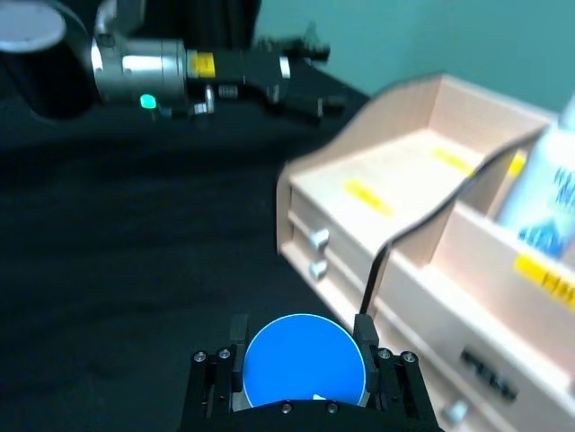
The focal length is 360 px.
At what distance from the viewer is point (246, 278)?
317 millimetres

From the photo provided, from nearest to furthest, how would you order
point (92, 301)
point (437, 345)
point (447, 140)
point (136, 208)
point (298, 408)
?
point (298, 408) → point (437, 345) → point (92, 301) → point (447, 140) → point (136, 208)

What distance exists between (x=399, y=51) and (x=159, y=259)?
0.49 metres

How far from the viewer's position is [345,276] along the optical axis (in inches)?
10.88

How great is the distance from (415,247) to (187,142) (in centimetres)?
36.7

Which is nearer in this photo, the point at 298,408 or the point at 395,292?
the point at 298,408

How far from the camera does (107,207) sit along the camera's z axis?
15.35 inches

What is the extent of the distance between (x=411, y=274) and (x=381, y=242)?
0.04 metres

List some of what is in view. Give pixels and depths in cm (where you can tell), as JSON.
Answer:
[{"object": "tiered storage box", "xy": [394, 180], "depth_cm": 29.4}, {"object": "watermelon frost", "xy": [304, 361]}]

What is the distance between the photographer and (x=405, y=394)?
4.91 inches

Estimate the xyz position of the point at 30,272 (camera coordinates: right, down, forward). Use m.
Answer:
(-0.231, 0.051, 0.319)

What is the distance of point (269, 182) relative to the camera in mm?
430

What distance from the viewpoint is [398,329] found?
24.4cm

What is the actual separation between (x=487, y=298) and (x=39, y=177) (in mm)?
490

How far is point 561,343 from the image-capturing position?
0.20 metres

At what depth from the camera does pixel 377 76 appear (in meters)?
0.62

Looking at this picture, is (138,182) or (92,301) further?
(138,182)

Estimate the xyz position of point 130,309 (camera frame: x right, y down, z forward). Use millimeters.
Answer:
(-128, 77, 291)
